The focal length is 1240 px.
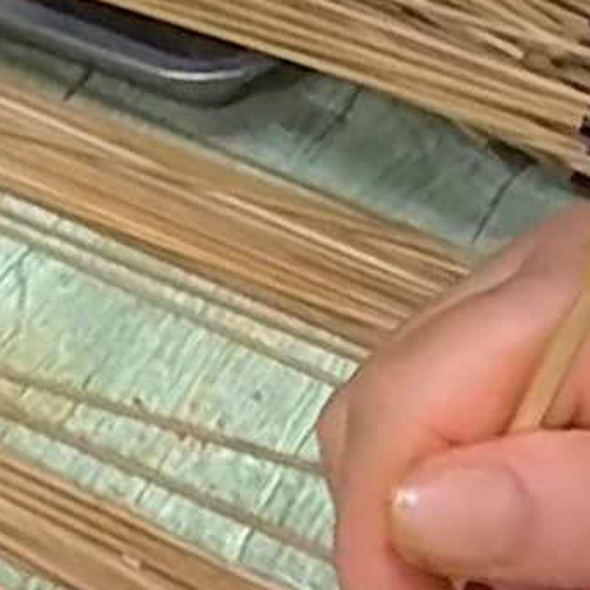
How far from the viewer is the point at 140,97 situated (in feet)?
1.689

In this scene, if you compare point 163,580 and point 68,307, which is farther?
point 68,307

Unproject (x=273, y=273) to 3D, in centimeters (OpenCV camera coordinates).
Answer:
(-0.8, -0.8, 46.1)

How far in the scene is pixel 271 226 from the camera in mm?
474

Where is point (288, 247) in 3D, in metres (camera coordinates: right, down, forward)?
(-0.002, -0.018, 0.468)

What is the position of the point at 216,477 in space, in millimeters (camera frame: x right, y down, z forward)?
(-26, 58, 410)

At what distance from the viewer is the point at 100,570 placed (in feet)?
1.249

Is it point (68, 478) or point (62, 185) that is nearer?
point (68, 478)

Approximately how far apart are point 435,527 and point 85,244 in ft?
1.028

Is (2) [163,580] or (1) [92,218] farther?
(1) [92,218]

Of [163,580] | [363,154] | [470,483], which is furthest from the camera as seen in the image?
[363,154]

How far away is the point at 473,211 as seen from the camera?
1.617 feet

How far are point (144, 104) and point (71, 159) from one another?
45 mm

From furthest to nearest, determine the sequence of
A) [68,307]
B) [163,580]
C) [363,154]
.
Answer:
[363,154] → [68,307] → [163,580]

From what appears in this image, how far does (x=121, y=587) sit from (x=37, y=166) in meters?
0.180

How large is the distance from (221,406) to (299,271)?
0.063m

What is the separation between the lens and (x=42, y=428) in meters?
0.415

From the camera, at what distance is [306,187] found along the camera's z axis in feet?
1.612

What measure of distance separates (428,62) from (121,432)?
0.164m

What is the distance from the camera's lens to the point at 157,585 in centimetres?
37.9

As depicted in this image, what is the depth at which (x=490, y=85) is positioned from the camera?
42.0 cm

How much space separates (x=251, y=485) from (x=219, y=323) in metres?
0.065

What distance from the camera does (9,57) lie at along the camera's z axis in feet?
1.724
